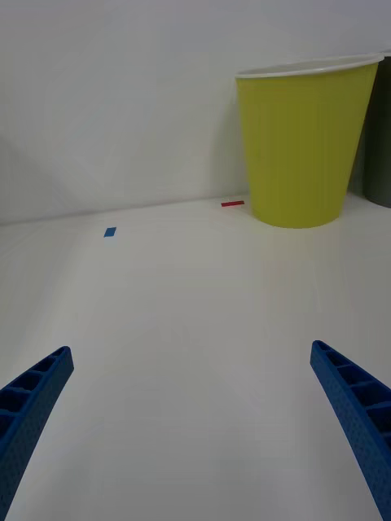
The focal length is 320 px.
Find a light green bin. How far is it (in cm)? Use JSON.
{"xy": [305, 142], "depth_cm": 44.3}
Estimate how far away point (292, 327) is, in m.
0.344
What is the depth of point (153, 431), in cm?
25.7
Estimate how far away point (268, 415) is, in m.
0.257
